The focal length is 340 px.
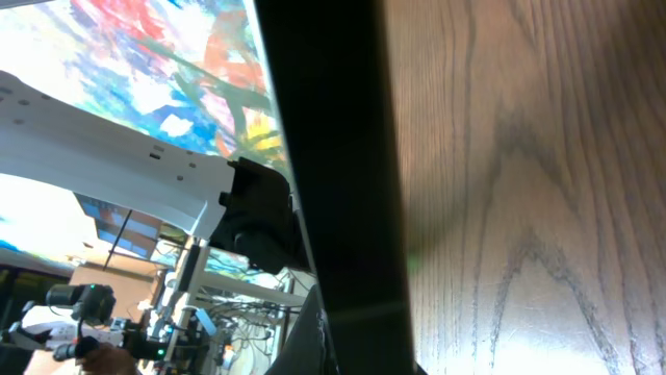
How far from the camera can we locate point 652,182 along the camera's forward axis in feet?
0.566

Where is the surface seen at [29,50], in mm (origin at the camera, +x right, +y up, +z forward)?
(-871, 392, 972)

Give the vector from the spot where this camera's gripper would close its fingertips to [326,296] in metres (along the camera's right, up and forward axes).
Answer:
(0.000, 0.017, -0.041)

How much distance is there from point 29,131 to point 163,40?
2.531ft

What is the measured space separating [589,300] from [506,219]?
7.3 centimetres

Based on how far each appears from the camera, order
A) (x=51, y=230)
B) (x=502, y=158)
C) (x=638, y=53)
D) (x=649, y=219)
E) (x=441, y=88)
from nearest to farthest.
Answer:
(x=649, y=219), (x=638, y=53), (x=502, y=158), (x=441, y=88), (x=51, y=230)

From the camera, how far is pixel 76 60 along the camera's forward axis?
0.984 meters

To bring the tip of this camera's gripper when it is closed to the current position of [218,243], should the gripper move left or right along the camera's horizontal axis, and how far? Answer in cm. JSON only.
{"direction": "left", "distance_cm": 9.8}

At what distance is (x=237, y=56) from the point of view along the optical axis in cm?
89.8

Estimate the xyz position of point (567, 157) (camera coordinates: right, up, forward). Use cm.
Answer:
(15.4, 1.8, 21.6)

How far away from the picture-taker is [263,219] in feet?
1.012

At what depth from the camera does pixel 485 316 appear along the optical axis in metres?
0.229

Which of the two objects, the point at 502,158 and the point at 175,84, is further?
the point at 175,84

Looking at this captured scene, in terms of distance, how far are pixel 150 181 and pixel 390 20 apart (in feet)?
1.515

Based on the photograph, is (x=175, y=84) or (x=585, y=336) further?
(x=175, y=84)

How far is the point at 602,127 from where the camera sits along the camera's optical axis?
8.04 inches

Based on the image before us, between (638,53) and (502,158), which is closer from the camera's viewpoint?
(638,53)

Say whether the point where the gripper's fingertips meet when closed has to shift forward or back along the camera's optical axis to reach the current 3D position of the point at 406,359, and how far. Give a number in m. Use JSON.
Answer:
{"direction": "back", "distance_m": 0.037}

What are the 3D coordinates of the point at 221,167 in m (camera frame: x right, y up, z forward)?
(-0.098, 0.017, 0.305)

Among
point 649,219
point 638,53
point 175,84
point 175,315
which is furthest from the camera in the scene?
point 175,315

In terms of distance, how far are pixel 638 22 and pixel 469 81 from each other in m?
0.132

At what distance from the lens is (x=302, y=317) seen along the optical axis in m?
0.075

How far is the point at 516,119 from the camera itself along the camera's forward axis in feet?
0.862

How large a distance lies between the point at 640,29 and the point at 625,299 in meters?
0.162

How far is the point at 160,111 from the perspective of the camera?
114.9cm

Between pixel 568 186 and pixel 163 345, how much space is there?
4.540 feet

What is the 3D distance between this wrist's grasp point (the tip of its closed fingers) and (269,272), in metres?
0.244
